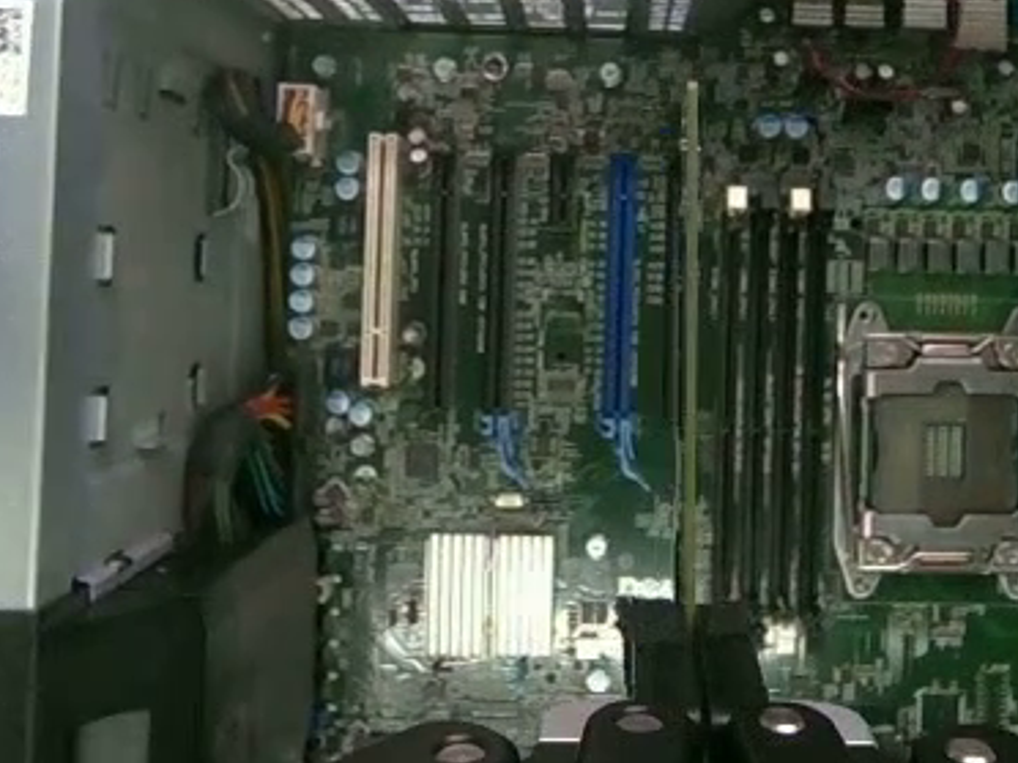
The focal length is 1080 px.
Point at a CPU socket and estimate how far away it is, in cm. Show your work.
Location: (945, 460)
Endpoints: (948, 335), (948, 570)
Apparent span = 570 - 335 = 235 px
Real span ~ 8.2 cm
Depth = focal length * real span / apparent span = 1080 * 8.2 / 235 = 37.7 cm
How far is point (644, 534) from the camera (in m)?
0.38
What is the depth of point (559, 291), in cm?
37.8
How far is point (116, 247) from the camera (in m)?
0.26
